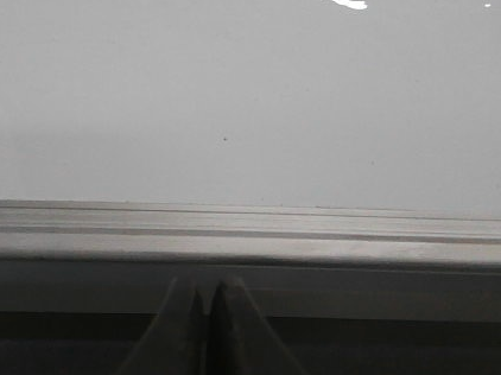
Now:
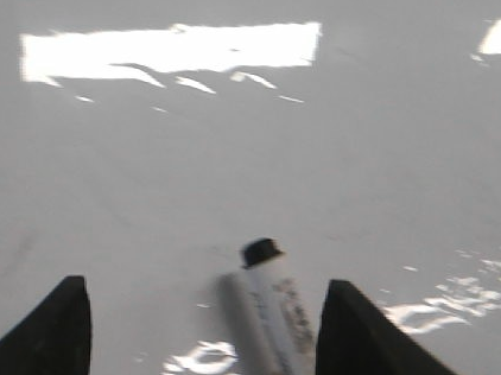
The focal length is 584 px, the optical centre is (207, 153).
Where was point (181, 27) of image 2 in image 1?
out of view
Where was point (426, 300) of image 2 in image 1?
out of view
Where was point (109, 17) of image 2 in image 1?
out of view
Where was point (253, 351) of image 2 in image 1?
out of view
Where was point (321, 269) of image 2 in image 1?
out of view
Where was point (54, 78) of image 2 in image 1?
out of view
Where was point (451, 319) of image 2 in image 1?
out of view
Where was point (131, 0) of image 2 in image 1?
out of view
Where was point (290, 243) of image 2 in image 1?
out of view
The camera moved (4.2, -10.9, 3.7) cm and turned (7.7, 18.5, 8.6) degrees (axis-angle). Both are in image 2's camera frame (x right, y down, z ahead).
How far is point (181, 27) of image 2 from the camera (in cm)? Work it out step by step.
Match in image 1: out of view, so can't triangulate
Depth ≈ 23.2 cm
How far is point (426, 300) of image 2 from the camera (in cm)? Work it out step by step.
Match in image 1: out of view, so can't triangulate
Depth ≈ 24.6 cm
